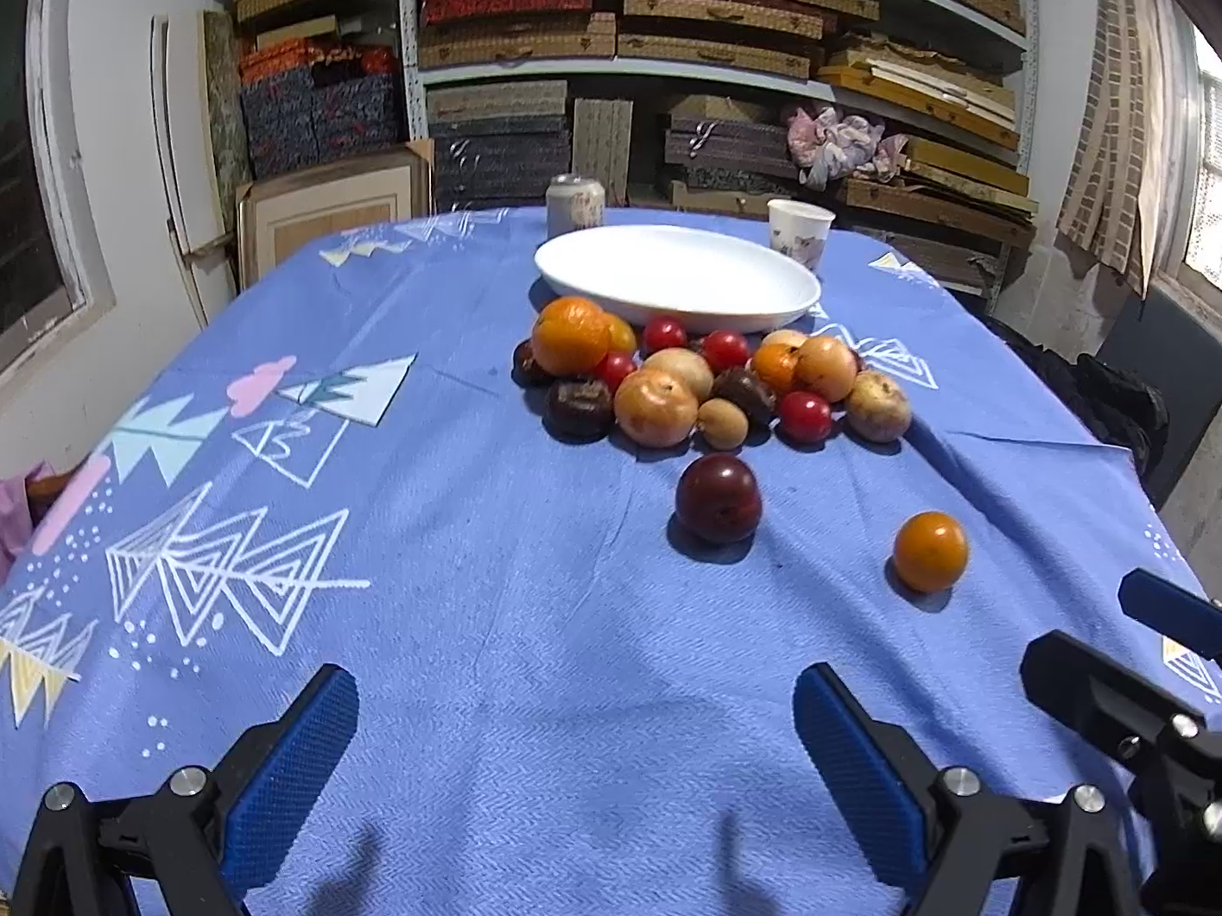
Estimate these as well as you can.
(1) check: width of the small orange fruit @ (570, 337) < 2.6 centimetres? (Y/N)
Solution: N.
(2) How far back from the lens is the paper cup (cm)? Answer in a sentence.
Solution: That's 44.6 centimetres.
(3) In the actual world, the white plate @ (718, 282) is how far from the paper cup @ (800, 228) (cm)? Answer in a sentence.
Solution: They're about 11.6 centimetres apart.
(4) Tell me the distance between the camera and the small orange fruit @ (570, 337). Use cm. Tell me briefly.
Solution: Approximately 29.0 centimetres.
